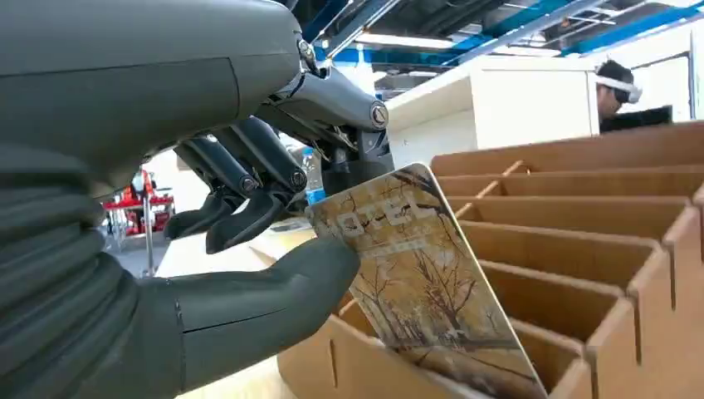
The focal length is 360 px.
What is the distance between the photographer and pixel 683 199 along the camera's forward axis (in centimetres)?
12.4

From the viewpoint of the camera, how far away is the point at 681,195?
0.14 metres

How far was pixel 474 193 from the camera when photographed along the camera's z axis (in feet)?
0.73

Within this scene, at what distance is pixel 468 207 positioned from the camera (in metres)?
0.20
